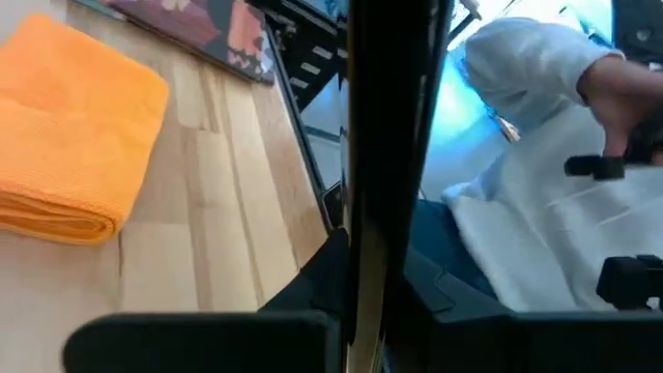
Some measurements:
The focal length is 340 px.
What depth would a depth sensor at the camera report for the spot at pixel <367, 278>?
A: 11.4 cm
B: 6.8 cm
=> B
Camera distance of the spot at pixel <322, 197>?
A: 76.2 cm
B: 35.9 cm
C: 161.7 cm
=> B
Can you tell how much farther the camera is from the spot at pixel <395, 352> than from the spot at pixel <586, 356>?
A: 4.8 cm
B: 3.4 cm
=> A
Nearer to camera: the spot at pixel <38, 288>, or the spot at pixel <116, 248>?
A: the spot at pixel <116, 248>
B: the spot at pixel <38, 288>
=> B
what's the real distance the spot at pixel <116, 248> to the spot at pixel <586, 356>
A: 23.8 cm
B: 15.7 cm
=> A
